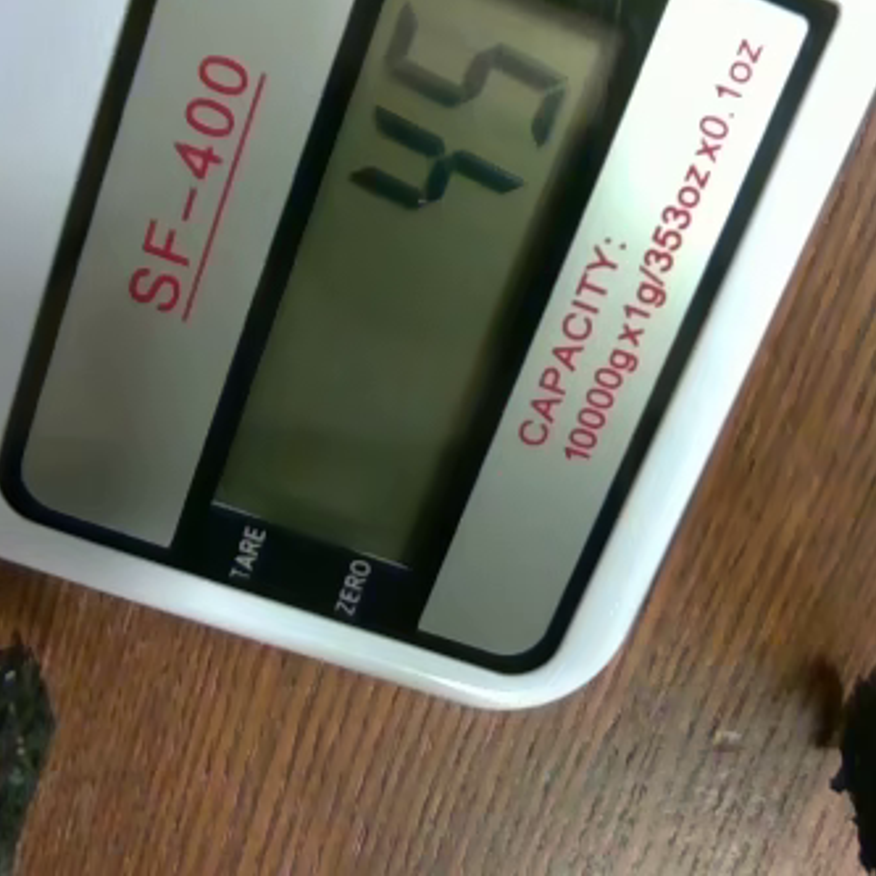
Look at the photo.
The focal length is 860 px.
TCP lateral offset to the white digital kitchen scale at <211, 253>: left 0.021 m
